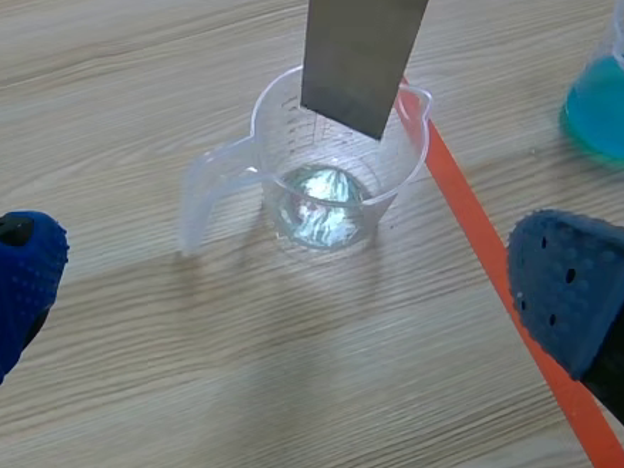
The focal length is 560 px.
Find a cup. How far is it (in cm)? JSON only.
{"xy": [329, 179], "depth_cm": 37.8}
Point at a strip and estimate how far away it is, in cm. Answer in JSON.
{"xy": [600, 443], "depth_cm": 29.9}
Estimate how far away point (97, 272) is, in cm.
35.5
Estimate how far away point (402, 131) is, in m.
0.32
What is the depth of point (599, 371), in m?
0.09
